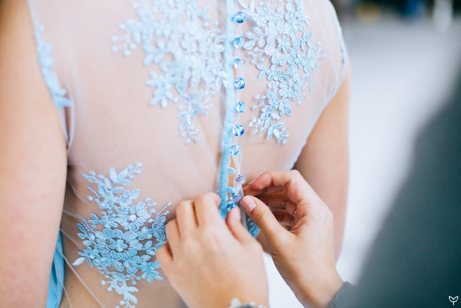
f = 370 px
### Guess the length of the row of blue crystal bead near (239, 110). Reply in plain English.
The longest measurement of the row of blue crystal bead near (239, 110) is around 24.0 centimetres.

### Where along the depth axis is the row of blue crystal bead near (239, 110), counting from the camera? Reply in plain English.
The z-distance from the camera to the row of blue crystal bead near (239, 110) is 45.5 centimetres.

